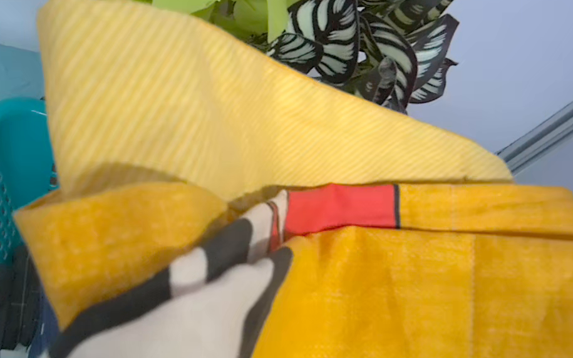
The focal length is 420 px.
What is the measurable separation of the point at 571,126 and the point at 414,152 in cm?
67.2

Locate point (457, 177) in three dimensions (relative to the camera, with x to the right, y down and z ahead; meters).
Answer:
(0.072, 0.000, 0.213)

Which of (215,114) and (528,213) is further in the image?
(528,213)

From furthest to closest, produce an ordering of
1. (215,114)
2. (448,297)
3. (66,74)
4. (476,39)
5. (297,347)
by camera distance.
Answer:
(476,39) → (448,297) → (297,347) → (215,114) → (66,74)

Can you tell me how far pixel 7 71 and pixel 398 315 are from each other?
16.46 inches

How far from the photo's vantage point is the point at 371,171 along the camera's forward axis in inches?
7.59

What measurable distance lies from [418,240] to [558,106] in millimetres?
674

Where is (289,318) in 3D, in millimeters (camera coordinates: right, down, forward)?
(-1, 51, 167)

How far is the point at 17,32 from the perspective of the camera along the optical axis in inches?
15.71

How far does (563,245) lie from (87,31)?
197 millimetres

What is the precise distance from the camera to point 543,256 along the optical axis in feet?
0.651

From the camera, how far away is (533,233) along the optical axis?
0.691 ft

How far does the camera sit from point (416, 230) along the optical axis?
0.652 feet

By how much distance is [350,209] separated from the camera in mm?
189

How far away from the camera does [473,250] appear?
19.9 cm

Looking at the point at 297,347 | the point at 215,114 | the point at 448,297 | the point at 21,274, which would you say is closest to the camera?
the point at 215,114

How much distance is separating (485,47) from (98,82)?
2.012 feet

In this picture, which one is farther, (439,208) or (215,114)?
(439,208)

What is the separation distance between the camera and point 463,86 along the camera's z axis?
67.2cm

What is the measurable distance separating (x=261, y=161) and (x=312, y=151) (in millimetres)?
28

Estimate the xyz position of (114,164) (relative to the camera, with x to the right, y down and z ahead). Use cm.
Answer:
(-4.1, -0.3, 9.4)

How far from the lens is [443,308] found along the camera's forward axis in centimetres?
19.4

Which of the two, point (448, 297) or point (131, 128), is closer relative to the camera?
point (131, 128)
